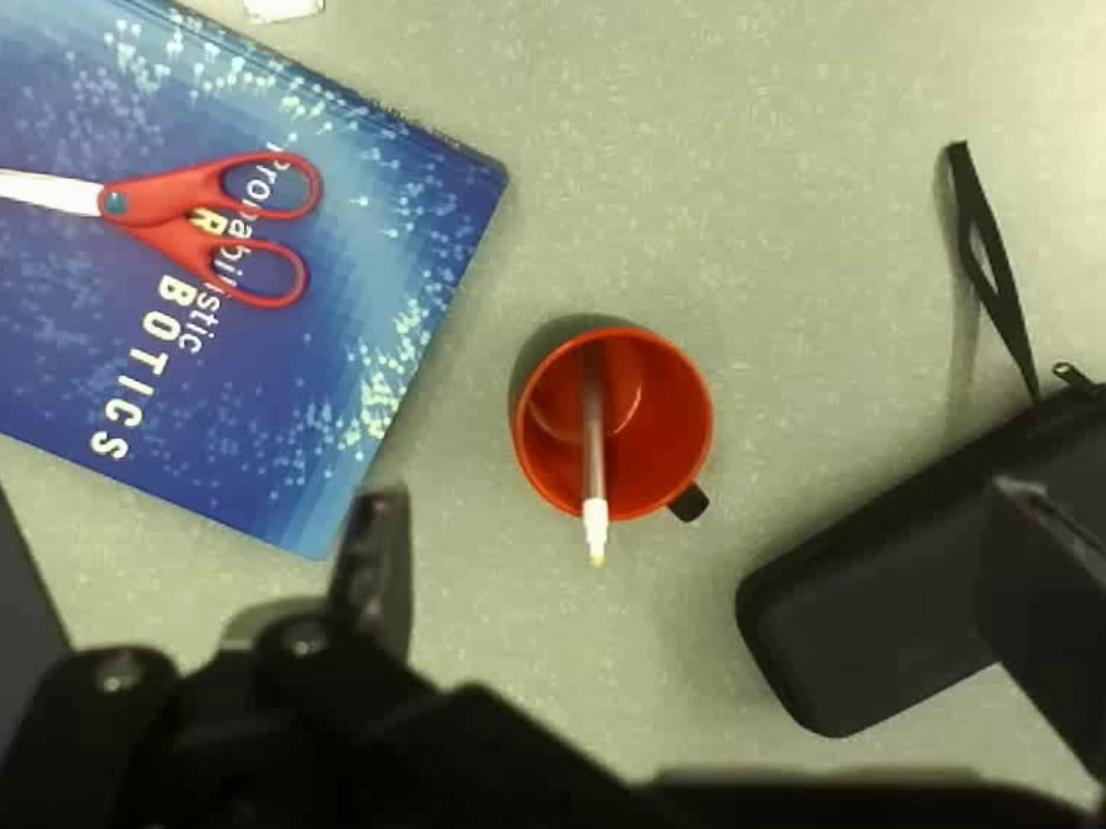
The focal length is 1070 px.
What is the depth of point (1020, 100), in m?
0.525
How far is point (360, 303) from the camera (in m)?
0.500
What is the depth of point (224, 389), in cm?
50.5
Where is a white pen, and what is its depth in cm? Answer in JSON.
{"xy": [598, 467], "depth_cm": 48.5}
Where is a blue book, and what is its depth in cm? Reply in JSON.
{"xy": [176, 335], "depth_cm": 49.7}
